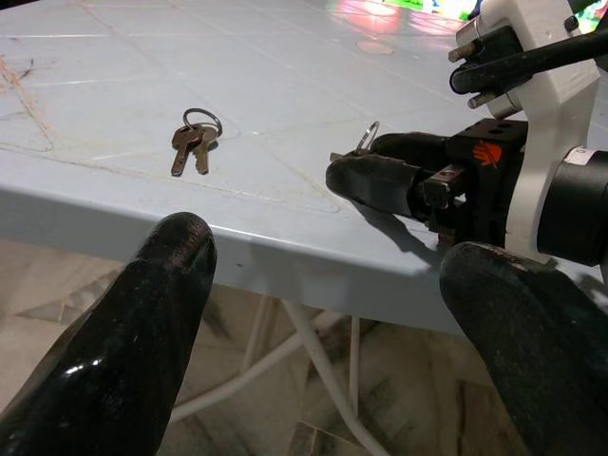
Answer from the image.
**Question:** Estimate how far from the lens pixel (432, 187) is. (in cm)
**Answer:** 16.2 centimetres

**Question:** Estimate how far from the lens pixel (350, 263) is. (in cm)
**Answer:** 19.3 centimetres

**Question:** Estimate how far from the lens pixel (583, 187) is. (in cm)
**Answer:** 14.0 centimetres

